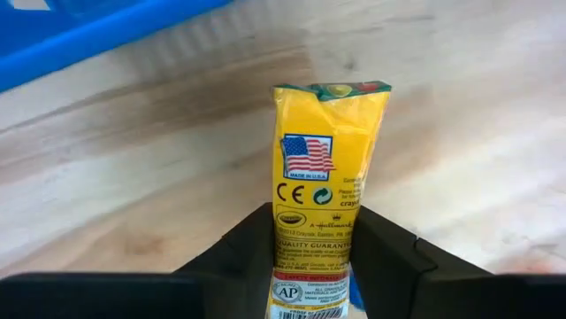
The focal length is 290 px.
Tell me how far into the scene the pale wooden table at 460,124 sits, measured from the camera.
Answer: Approx. 13.9 cm.
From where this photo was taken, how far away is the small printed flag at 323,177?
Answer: Approx. 8.0 cm.
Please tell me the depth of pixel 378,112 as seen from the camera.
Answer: Approx. 7.8 cm.
